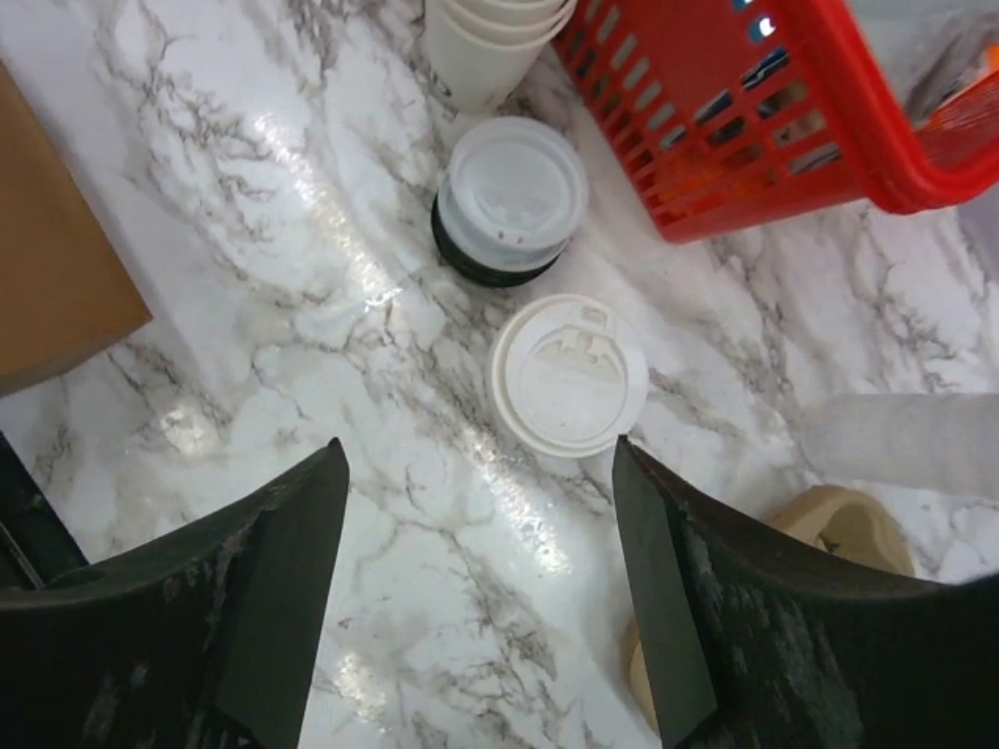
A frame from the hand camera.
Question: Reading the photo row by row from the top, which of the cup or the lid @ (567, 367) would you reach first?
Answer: The cup.

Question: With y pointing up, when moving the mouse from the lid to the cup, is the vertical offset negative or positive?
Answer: Positive.

